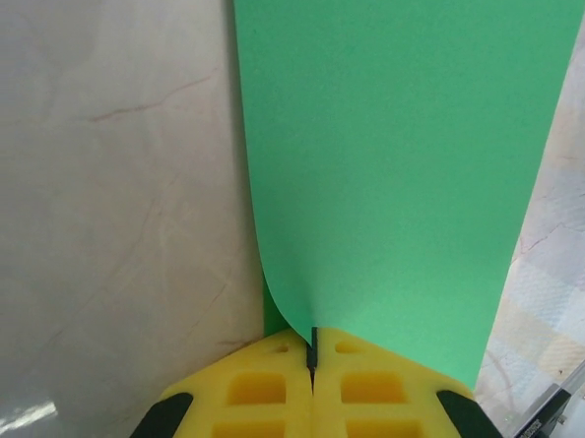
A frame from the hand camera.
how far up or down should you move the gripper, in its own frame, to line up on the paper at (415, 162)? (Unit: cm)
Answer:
The up/down move of the end effector in its own frame that lines it up with the paper at (415, 162) is 4 cm up.
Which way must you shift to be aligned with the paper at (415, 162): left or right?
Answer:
Relative to the gripper, the paper at (415, 162) is on the right.
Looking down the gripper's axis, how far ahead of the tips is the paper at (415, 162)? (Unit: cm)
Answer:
For the fingertips to be even with the paper at (415, 162), the arm must advance 2 cm.
